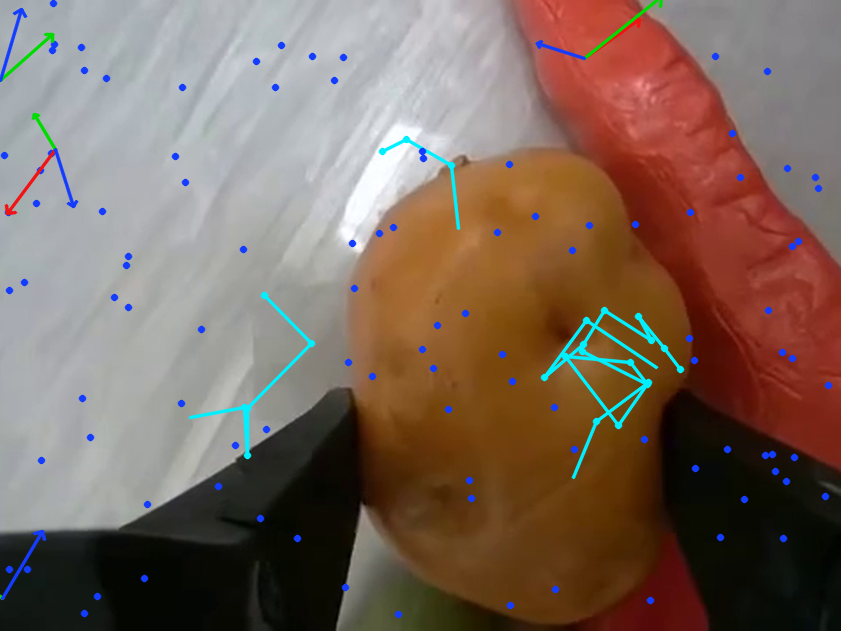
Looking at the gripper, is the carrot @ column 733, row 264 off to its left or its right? Right.
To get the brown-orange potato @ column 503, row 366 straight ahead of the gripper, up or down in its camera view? Up.
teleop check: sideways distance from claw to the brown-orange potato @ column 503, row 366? Left 0.3 centimetres.
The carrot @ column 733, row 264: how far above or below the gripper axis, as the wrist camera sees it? Up 2.7 centimetres.
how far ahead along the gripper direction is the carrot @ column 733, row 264 Approx. 1.5 centimetres.
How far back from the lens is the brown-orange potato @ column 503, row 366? Approx. 8.7 centimetres.
